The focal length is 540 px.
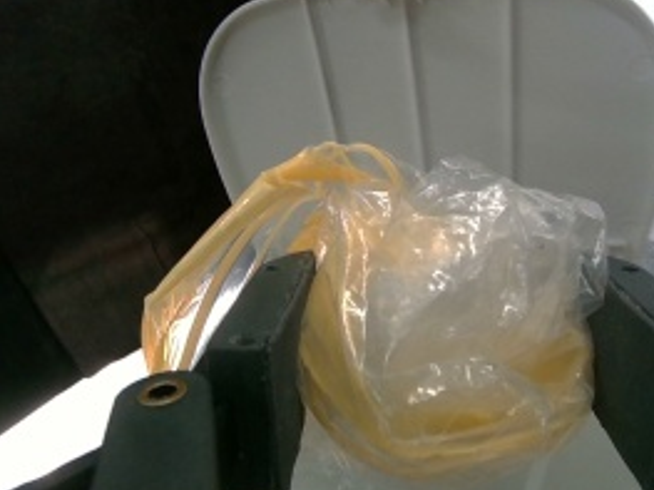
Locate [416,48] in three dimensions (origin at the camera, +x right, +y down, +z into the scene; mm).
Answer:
(30, -65, 179)

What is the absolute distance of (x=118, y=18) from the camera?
105.5 centimetres

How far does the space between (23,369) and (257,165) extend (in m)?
1.170

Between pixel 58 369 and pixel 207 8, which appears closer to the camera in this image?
pixel 207 8

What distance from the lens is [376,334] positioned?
0.284ft

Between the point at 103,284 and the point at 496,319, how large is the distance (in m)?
1.250

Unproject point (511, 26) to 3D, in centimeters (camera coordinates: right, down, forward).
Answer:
(5.7, -6.8, 16.3)

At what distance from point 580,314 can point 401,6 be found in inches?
4.88

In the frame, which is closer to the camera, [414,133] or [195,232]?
[414,133]

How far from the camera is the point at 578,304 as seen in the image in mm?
86

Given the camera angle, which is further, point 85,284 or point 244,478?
point 85,284

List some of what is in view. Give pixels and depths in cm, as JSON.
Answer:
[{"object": "crumpled plastic bag", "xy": [438, 327], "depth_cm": 8.6}]

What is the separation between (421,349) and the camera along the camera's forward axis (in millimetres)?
85

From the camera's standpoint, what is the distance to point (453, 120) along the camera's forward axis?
0.188m

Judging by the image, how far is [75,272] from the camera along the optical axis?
1.188 metres

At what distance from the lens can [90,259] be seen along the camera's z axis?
1197mm

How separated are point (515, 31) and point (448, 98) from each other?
31 mm

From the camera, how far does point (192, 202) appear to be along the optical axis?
50.09 inches
